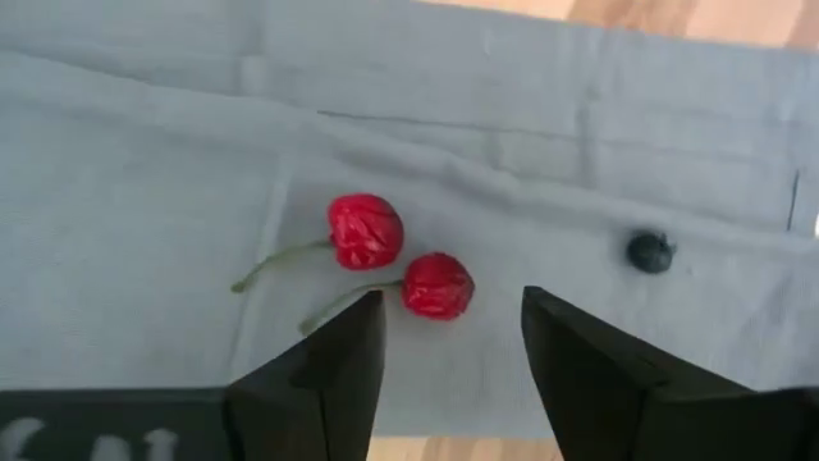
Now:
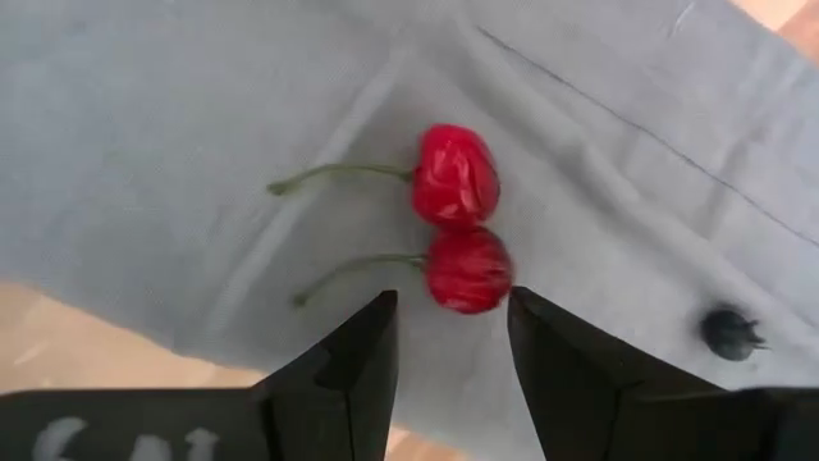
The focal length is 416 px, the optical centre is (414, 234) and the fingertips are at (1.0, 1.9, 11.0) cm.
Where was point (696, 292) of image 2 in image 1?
[609, 231]
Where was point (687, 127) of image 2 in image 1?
[533, 113]
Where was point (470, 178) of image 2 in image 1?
[369, 231]
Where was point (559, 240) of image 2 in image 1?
[473, 235]
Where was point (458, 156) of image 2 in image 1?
[353, 220]
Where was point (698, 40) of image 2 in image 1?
[507, 49]
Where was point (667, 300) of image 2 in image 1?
[586, 246]
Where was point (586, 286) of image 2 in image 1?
[513, 261]
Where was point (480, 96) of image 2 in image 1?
[360, 161]
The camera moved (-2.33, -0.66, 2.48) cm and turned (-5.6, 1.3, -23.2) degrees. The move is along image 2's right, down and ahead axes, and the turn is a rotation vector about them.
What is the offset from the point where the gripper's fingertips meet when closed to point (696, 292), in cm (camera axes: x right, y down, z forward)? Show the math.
Match in image 1: (609, 231)
Lens distortion: small
Without the rotation = (609, 231) rotated by (5.6, -1.3, 23.2) degrees = (591, 266)
Disparity in x = 591 - 696 = -105 px
Pixels from centre = 591 - 414 = 177 px
Depth = (focal length * move right - pixels from centre * move ahead) / disparity = (416 * (-2.33) - 177 * 2.48) / (-105) = (-969.28 - 438.96) / (-105) = -1408.24 / (-105) = 13.4 cm
Right of the camera = (x - centre x) * depth / focal length = (696 - 414) * 13.4 / 416 = 9.1 cm
Down from the camera = (y - centre y) * depth / focal length = (292 - 234) * 13.4 / 416 = 1.9 cm
From the fingertips = (right, down, depth) - fingertips = (9.1, 1.9, 13.4) - (1.0, 1.9, 11.0) = (8.1, 0.0, 2.4) cm
Between the fingers? no
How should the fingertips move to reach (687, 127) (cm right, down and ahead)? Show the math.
Match in image 1: (533, 113)
Lens distortion: small
Without the rotation = (533, 113) rotated by (5.6, -1.3, 23.2) degrees = (573, 127)
Disparity in x = 573 - 687 = -114 px
Pixels from centre = 573 - 414 = 159 px
Depth = (focal length * move right - pixels from centre * move ahead) / disparity = (416 * (-2.33) - 159 * 2.48) / (-114) = (-969.28 - 394.32) / (-114) = -1363.6 / (-114) = 12.0 cm
Right of the camera = (x - centre x) * depth / focal length = (687 - 414) * 12.0 / 416 = 7.9 cm
Down from the camera = (y - centre y) * depth / focal length = (127 - 234) * 12.0 / 416 = -3.1 cm
From the fingertips = (right, down, depth) - fingertips = (7.9, -3.1, 12.0) - (1.0, 1.9, 11.0) = (6.9, -5.0, 1.0) cm
Between the fingers? no
